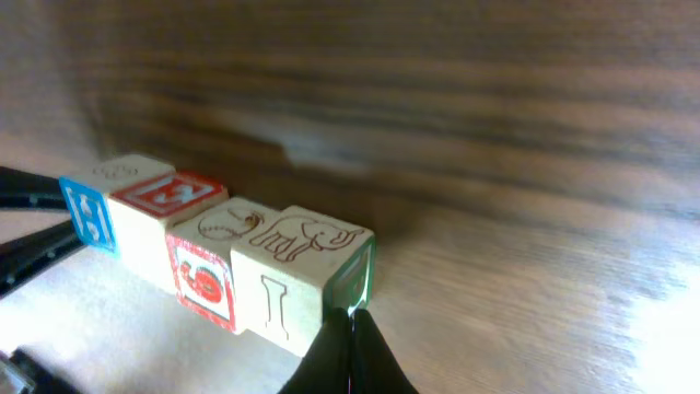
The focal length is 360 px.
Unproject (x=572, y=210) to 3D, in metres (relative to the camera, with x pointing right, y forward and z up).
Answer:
(0.052, 0.082, -0.003)

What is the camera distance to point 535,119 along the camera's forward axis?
79 millimetres

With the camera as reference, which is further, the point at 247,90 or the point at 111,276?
the point at 111,276

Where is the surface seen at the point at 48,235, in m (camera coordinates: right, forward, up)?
(-0.130, 0.153, -0.018)

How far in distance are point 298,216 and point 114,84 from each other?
0.110m

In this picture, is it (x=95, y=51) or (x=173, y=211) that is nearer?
(x=173, y=211)

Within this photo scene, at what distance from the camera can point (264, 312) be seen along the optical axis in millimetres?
101

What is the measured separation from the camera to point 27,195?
0.134 meters

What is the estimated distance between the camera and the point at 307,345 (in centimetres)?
9.7

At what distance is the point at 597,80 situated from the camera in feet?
0.235

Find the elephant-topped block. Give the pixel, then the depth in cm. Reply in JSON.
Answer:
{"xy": [312, 263], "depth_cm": 9.4}

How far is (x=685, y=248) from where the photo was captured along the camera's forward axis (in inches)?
2.90

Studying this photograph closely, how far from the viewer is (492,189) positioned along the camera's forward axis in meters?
0.089

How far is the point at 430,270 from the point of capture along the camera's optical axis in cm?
10.7

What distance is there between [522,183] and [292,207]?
7.1 cm

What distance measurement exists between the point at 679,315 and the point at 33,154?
0.314 metres

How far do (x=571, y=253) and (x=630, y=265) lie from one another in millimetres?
12

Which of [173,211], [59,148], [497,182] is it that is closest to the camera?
[497,182]
